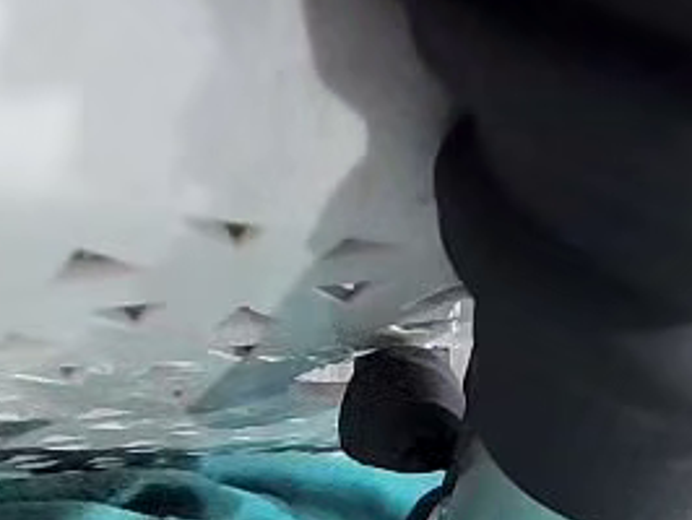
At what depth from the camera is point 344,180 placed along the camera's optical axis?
0.083 metres

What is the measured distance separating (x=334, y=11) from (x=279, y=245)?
3.1 centimetres

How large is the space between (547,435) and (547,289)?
1.7cm

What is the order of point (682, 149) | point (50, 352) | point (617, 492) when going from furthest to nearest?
1. point (50, 352)
2. point (617, 492)
3. point (682, 149)

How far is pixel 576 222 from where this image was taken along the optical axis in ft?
0.216

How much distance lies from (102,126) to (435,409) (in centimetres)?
6.2

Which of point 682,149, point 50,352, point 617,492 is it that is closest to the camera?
point 682,149

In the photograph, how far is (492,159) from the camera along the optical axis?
0.069 metres

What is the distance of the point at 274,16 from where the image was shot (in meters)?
0.066

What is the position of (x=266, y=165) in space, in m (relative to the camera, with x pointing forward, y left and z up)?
(0.079, 0.007, 0.009)

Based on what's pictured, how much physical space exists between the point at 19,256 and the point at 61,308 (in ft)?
0.043

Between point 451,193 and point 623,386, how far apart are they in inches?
0.99

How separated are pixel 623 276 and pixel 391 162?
27mm

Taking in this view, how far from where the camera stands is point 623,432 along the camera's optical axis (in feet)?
0.232

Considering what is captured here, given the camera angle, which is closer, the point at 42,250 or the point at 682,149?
the point at 682,149

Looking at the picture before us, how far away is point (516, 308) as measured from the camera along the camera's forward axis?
0.238 ft

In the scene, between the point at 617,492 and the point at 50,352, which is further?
the point at 50,352

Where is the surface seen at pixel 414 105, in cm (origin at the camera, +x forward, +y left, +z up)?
(7.6, -0.6, 1.4)

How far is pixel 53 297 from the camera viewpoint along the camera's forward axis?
9.2 cm

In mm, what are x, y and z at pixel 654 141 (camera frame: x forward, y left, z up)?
(58, -23, 9)

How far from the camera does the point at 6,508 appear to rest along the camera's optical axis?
0.137 meters

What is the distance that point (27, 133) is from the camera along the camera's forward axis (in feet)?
0.224

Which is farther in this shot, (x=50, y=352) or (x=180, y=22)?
(x=50, y=352)
